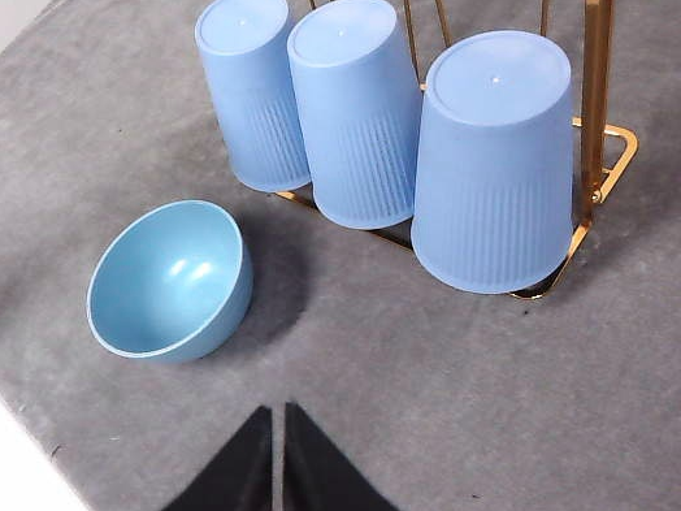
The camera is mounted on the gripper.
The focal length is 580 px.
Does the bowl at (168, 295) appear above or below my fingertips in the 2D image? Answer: above
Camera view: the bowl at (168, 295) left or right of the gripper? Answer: left
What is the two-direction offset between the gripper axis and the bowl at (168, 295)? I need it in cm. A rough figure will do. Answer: left: 8 cm / down: 9 cm
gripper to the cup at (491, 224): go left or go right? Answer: right
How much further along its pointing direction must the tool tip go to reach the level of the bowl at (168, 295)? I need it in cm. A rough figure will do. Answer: 30 cm
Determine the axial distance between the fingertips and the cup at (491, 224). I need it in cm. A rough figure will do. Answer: 16 cm
